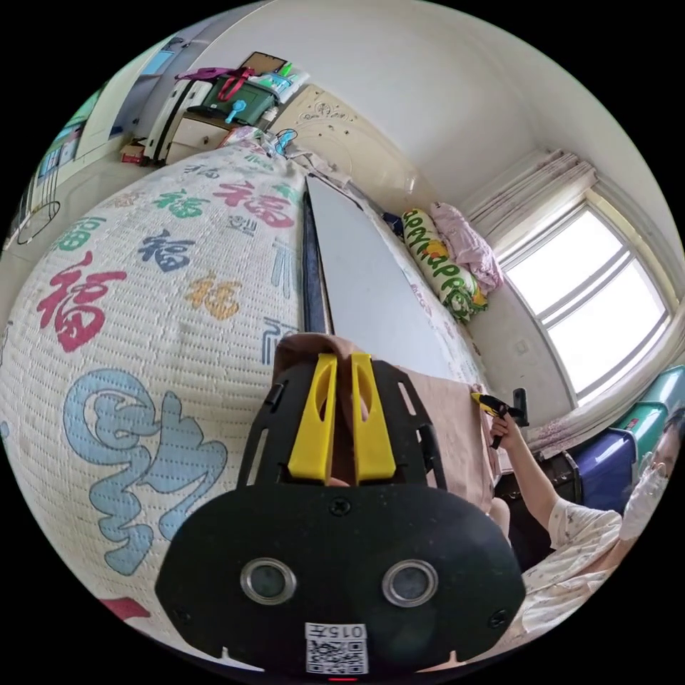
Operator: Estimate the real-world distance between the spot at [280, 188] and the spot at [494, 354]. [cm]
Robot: I'd say 235.7 cm.
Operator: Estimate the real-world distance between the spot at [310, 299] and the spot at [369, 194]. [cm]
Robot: I'd say 248.5 cm.
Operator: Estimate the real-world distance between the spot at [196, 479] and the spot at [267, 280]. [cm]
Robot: I'd say 35.0 cm.
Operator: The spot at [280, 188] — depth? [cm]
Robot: Depth: 67.5 cm.
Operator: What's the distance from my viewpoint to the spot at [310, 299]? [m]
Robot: The depth is 0.416 m.
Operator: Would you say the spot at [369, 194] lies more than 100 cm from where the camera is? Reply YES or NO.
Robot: YES
